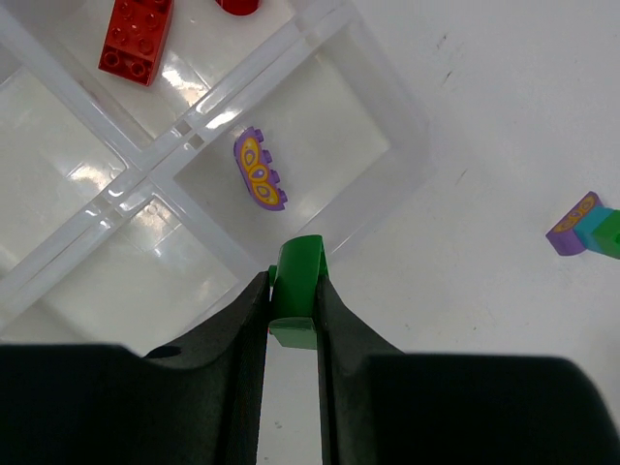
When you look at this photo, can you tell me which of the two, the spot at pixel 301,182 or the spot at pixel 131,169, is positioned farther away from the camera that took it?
the spot at pixel 301,182
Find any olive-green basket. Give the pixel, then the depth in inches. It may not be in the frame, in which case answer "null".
null
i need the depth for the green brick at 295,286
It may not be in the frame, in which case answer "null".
approx. 5.0 in
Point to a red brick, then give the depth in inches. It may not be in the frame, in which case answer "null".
138,37, 9.6 in
